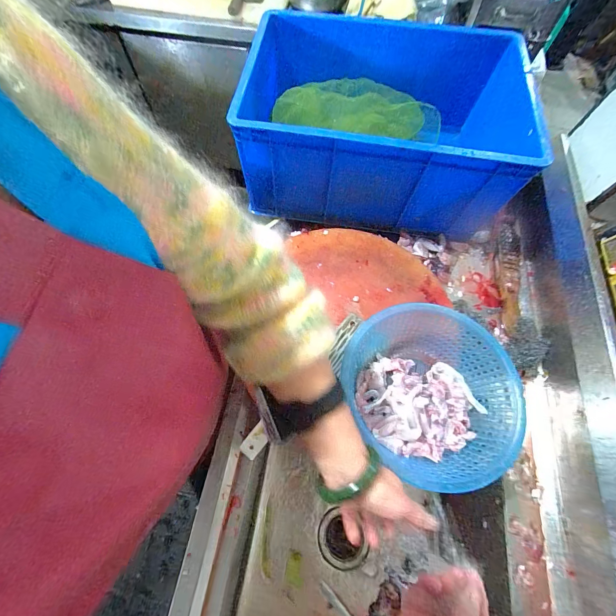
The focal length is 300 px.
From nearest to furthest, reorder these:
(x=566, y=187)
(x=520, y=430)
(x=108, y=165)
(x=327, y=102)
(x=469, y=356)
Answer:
(x=108, y=165) → (x=520, y=430) → (x=469, y=356) → (x=327, y=102) → (x=566, y=187)

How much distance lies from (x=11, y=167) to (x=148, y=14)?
1.360m

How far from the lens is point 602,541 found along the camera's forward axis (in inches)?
16.41

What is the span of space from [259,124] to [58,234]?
1.399ft

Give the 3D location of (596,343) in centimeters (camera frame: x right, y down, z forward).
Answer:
(44.3, 5.3, 47.7)

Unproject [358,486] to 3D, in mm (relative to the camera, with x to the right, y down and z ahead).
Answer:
(50, 177, 305)

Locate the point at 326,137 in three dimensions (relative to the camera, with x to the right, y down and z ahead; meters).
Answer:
(0.029, -0.273, 0.478)

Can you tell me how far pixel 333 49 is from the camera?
0.646 m

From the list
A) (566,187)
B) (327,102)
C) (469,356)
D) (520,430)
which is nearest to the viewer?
(520,430)

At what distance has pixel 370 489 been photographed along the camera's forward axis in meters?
0.302

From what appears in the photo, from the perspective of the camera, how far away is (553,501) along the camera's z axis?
1.610 ft

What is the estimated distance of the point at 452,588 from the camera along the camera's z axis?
30.6 centimetres

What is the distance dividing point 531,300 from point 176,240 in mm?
689

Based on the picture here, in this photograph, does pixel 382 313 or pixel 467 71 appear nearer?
pixel 382 313

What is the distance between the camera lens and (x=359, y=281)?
59.4cm

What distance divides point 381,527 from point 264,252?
0.374m

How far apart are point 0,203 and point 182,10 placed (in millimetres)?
1417

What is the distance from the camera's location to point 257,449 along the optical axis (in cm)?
44.9

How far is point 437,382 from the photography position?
49.3 cm

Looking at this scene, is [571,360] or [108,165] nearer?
[108,165]

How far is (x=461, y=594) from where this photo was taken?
11.94 inches

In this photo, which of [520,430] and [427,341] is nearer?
[520,430]

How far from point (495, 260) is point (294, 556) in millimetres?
759
